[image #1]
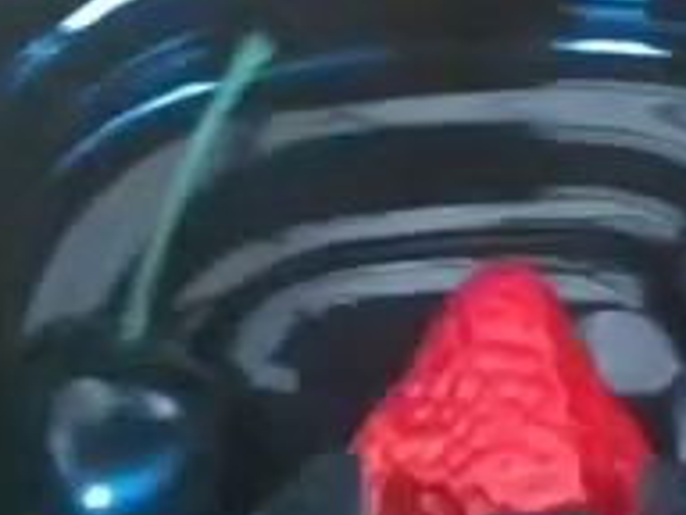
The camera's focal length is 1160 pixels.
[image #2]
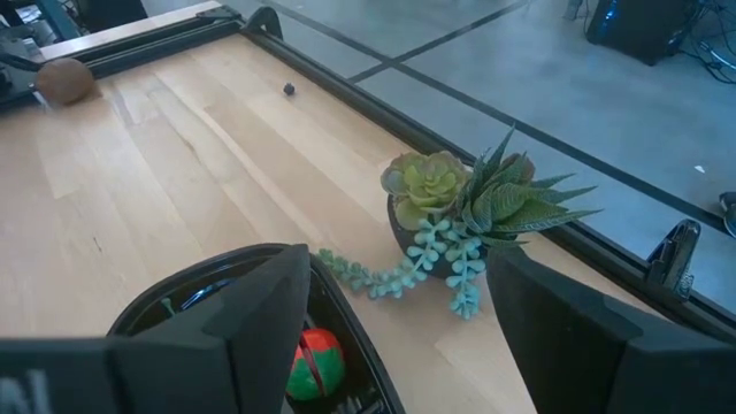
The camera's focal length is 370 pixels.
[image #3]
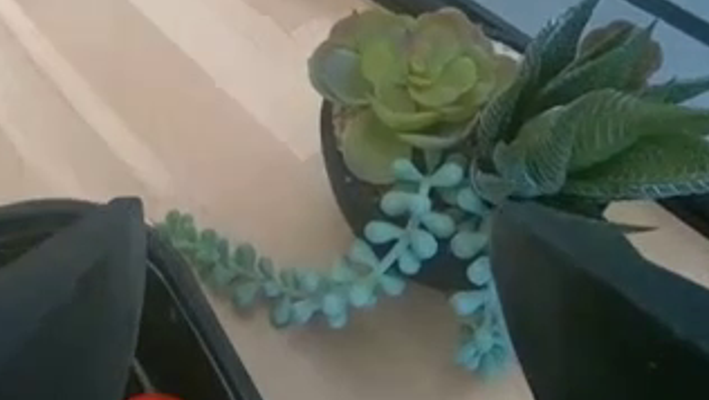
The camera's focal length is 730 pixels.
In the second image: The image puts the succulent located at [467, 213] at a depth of 0.242 m.
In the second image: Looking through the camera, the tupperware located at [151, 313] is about 0.253 m away.
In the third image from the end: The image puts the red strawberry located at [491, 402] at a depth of 0.108 m.
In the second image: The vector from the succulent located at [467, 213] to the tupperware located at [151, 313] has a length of 0.222 m.
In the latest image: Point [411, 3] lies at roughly 0.363 m from the camera.
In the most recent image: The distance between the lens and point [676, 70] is 1.591 m.
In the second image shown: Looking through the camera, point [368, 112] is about 0.458 m away.
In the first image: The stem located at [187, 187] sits 0.130 m from the camera.
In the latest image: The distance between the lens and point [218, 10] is 0.366 m.
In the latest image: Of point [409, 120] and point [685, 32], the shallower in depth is point [409, 120].
